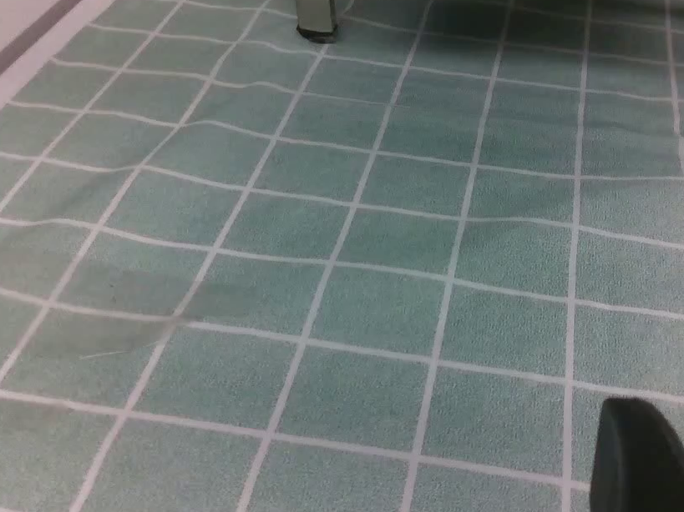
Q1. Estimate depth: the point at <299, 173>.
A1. 36 centimeters

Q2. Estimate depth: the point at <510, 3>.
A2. 49 centimeters

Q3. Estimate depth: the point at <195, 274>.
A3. 31 centimeters

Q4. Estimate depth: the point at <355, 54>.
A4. 44 centimeters

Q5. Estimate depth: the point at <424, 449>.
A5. 25 centimeters

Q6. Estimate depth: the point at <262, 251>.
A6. 32 centimeters

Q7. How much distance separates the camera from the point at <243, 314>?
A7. 29 centimeters

